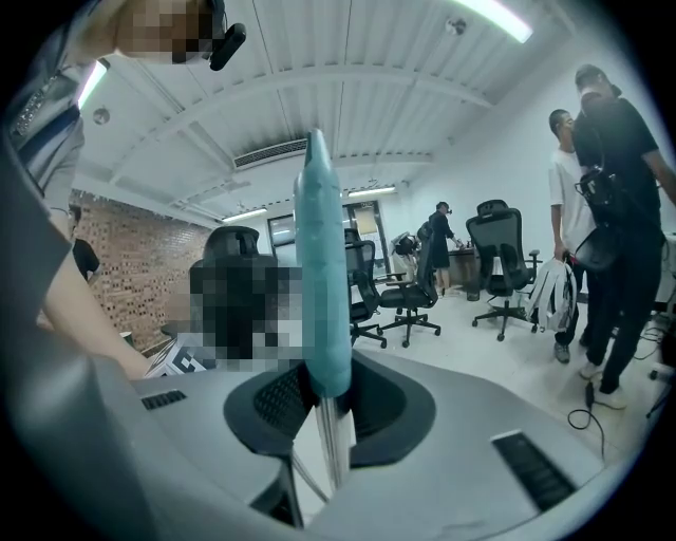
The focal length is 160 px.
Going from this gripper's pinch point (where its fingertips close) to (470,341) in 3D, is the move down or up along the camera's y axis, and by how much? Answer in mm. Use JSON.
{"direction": "down", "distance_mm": 601}

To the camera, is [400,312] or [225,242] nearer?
[225,242]

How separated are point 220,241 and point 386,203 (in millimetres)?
4580

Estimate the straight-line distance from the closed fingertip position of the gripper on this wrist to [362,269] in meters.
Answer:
1.316

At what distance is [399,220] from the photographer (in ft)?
14.106

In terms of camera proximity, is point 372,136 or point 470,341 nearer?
point 470,341

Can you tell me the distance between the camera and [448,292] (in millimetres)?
2432

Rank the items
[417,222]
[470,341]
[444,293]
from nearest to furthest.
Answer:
[470,341]
[444,293]
[417,222]

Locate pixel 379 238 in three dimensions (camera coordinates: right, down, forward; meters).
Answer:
(1.338, -0.861, 4.481)

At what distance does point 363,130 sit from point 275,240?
363.3 cm

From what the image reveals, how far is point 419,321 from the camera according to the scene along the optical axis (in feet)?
4.794

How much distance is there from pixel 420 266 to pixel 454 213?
2125 millimetres

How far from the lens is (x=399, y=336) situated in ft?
5.055

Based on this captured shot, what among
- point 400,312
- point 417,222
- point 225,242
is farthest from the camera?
point 417,222

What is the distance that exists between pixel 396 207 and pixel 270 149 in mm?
3649

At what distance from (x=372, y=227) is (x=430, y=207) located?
5.569 ft

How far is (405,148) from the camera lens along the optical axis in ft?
8.255

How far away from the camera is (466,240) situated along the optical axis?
2.384 m

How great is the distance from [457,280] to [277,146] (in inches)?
144.67

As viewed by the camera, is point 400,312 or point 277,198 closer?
point 400,312

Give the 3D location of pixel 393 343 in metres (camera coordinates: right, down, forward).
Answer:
(0.592, 0.755, 1.435)

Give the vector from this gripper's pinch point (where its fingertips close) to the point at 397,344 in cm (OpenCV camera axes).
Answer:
(62.8, 69.7, 128.9)

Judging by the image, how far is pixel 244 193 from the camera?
10.496ft

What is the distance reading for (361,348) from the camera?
1477 mm

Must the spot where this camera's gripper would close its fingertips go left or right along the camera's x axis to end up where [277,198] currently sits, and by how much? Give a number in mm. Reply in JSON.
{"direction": "left", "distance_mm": 1471}

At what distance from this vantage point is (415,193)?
12.024ft

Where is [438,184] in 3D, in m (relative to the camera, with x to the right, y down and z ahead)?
(2.215, -1.759, 2.766)
